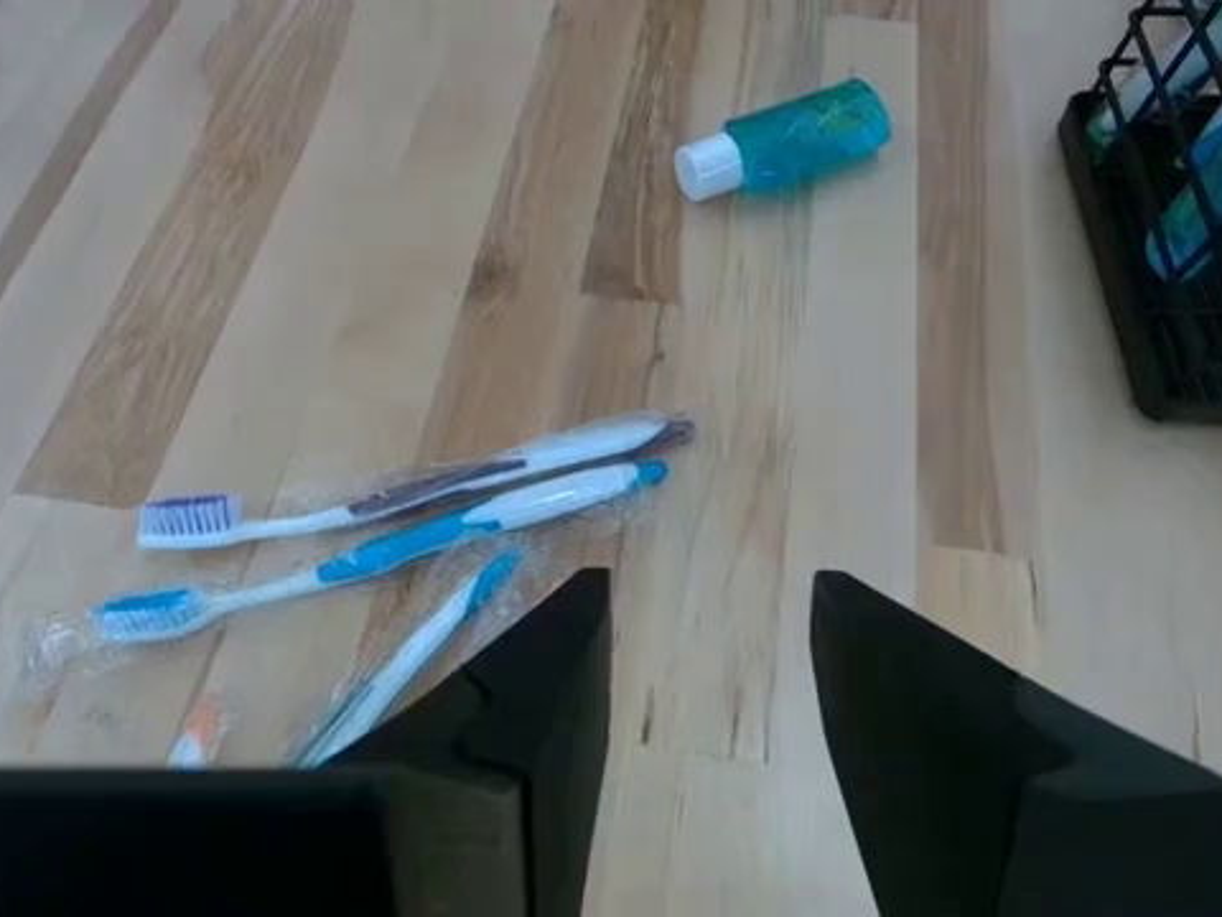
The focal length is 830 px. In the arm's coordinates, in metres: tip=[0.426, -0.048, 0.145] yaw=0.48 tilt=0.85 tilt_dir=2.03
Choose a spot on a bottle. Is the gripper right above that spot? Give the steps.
Bottle: pixel (782, 143)
Going straight down, the gripper lands at: (653, 768)
Gap right in the image ~ 0.052 m
Gap up in the image ~ 0.237 m
Image right, in the arm's axes = (cos(yaw), sin(yaw)) = (cos(0.48), sin(0.48)) = (0.887, 0.462)
Image up, in the arm's axes = (-sin(yaw), cos(yaw)) = (-0.462, 0.887)
Move = gap right * image right + gap up * image up = 0.052 * (0.887, 0.462) + 0.237 * (-0.462, 0.887) = (-0.063, 0.234) m
Target = tip + move = (0.426, -0.048) + (-0.063, 0.234) = (0.363, 0.186) m
Distance to move = sqrt((-0.063)**2 + 0.234**2) = 0.242 m
Lined up (within 0.02 m)? 0.242 >= 0.02, so no
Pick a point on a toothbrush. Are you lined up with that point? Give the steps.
Toothbrush: pixel (171, 612)
Going straight down, the gripper lands at: (653, 768)
Gap right in the image ~ -0.149 m
Gap up in the image ~ 0.041 m
Image right, in the arm's axes = (cos(yaw), sin(yaw)) = (cos(0.48), sin(0.48)) = (0.887, 0.462)
Image up, in the arm's axes = (-sin(yaw), cos(yaw)) = (-0.462, 0.887)
Move = gap right * image right + gap up * image up = -0.149 * (0.887, 0.462) + 0.041 * (-0.462, 0.887) = (-0.151, -0.032) m
Target = tip + move = (0.426, -0.048) + (-0.151, -0.032) = (0.275, -0.080) m
Distance to move = sqrt((-0.151)**2 + (-0.032)**2) = 0.154 m
Lined up (within 0.02 m)? 0.154 >= 0.02, so no
